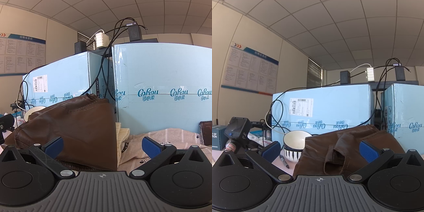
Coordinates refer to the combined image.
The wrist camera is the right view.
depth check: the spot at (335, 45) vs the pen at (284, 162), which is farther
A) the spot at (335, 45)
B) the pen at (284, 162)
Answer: A
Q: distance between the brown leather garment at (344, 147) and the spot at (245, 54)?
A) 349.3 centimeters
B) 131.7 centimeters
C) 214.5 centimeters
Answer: C
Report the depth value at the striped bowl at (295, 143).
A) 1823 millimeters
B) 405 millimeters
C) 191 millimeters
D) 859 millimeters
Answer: B
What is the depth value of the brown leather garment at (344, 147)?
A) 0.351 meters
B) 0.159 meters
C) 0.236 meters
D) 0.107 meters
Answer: C
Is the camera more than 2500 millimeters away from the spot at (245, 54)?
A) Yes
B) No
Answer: B
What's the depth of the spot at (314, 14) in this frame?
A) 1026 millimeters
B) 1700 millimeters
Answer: B
